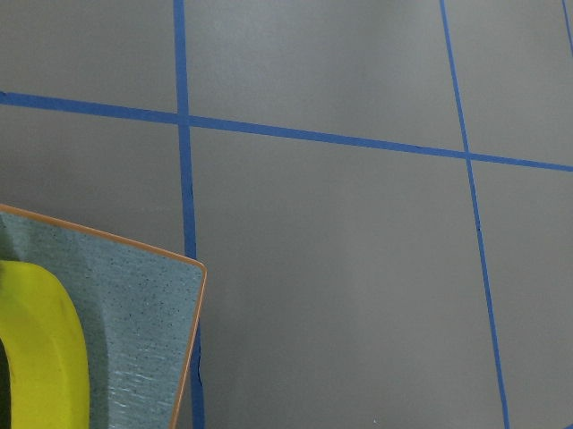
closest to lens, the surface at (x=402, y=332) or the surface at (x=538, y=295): the surface at (x=402, y=332)
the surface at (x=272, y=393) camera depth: 0.374 metres
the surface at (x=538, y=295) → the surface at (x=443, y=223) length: 0.218 metres
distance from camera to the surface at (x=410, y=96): 0.536 metres
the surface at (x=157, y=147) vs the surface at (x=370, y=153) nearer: the surface at (x=157, y=147)
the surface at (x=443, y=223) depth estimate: 0.529 metres
